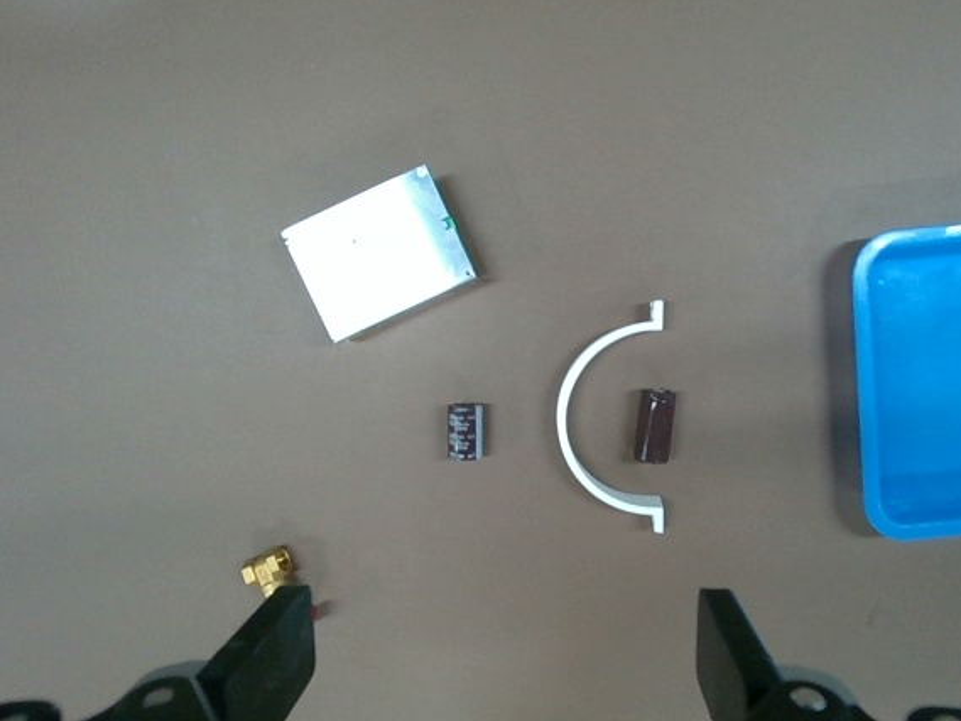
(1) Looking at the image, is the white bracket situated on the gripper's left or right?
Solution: Right.
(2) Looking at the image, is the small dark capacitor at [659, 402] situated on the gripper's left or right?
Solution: Right.
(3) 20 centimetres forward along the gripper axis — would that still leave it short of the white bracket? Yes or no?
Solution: Yes.
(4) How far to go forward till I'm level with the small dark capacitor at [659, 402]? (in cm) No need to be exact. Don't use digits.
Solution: Thirty-nine centimetres.
